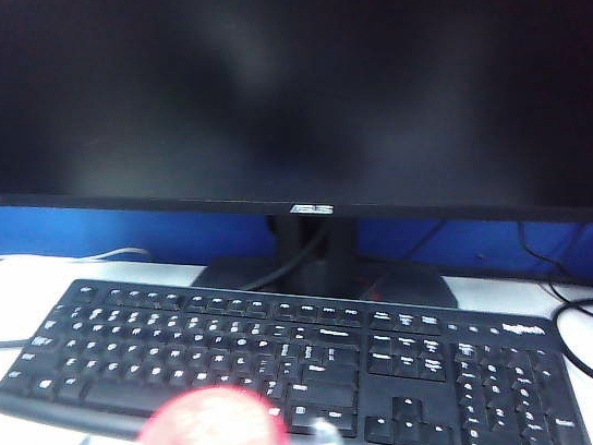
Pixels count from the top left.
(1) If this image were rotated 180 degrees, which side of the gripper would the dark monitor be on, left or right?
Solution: left
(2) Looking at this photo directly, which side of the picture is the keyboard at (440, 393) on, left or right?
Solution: right
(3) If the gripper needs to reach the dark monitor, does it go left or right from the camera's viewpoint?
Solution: right
